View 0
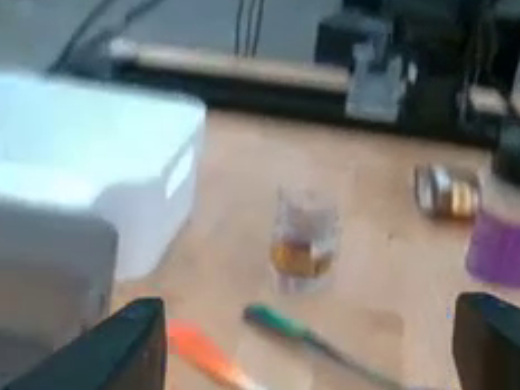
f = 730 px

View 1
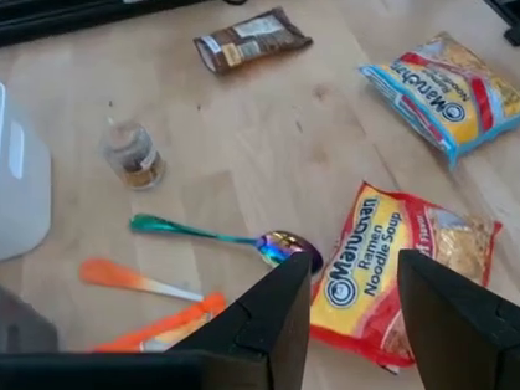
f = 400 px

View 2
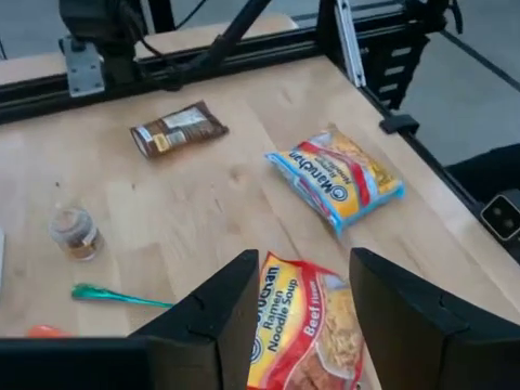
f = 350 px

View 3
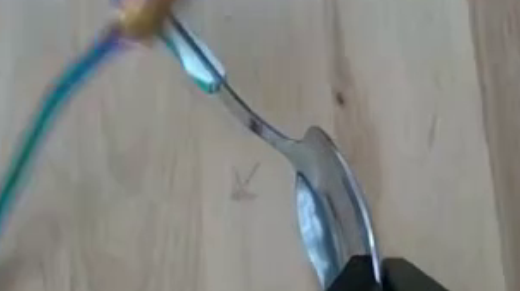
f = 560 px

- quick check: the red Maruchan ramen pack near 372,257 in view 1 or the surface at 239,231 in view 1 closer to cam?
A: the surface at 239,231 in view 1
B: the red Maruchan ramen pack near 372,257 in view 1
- B
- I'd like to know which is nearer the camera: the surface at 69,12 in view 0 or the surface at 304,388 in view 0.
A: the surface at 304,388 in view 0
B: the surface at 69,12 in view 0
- A
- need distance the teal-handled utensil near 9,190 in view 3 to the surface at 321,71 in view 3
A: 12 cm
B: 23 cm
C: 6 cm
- A
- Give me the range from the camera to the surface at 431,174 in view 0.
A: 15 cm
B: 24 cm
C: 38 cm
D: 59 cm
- D
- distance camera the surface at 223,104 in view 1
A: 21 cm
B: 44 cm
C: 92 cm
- B
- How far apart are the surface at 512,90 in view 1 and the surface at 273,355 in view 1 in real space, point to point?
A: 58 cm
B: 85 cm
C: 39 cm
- C
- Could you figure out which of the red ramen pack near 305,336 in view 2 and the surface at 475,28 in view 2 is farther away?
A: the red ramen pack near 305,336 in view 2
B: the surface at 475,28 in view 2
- B
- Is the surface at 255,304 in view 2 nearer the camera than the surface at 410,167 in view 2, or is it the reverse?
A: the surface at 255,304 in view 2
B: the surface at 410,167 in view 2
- A
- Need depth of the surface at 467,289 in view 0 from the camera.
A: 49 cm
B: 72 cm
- A
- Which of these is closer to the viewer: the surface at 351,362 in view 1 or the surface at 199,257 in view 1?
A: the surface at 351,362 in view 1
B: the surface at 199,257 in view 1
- A
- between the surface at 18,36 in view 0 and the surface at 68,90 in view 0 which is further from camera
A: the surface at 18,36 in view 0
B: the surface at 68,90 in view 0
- A
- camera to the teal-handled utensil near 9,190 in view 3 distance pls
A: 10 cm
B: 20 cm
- B
